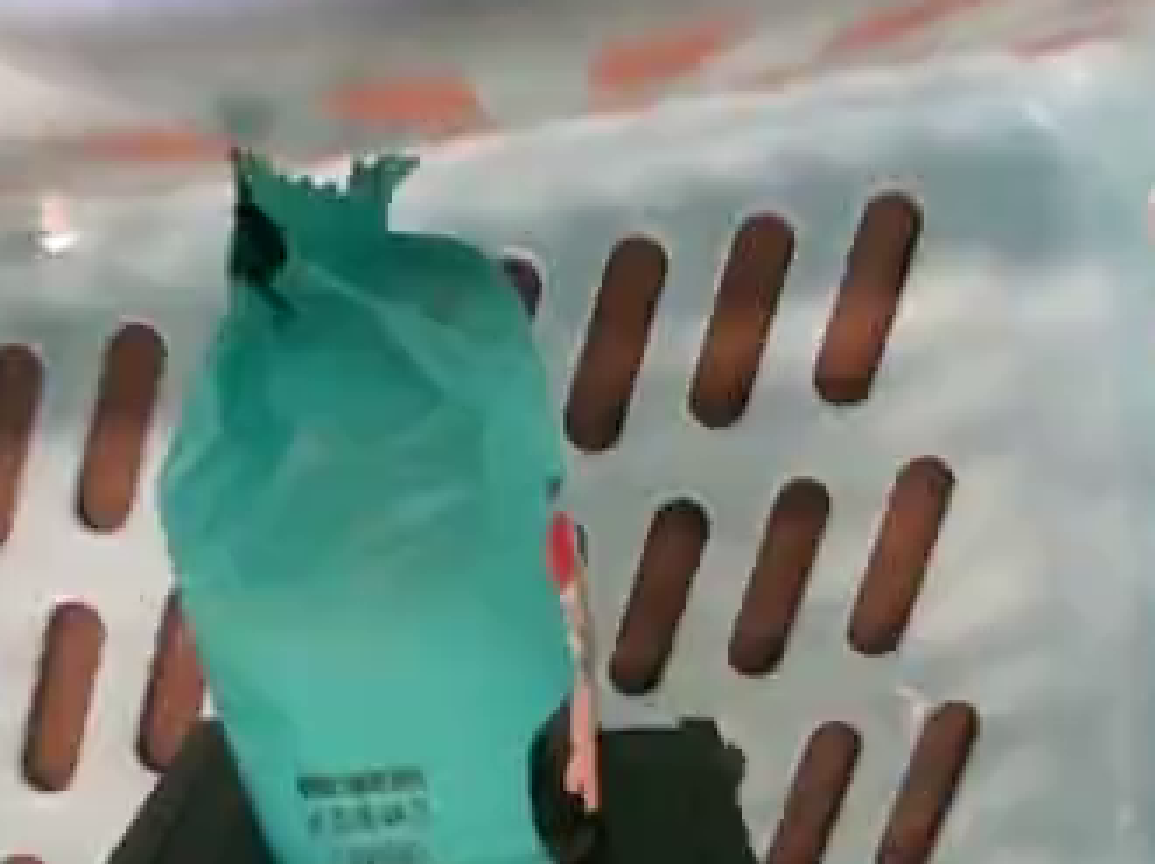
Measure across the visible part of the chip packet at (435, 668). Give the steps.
Actual size ≈ 3.0 cm
Opposite edges: (209, 691), (582, 654)
Apparent size = √((582 − 209)² + (691 − 654)²) = 375 px
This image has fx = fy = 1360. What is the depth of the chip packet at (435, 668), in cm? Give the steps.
Depth = focal length × actual size ÷ apparent size = 1360 × 3.0 ÷ 375 = 10.9 cm
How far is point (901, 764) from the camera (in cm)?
25.1
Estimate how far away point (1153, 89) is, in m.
0.192
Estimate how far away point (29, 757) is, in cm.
24.9
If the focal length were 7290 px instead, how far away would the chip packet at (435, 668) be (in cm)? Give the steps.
Depth = focal length × actual size ÷ apparent size = 7290 × 3.0 ÷ 375 = 58.3 cm
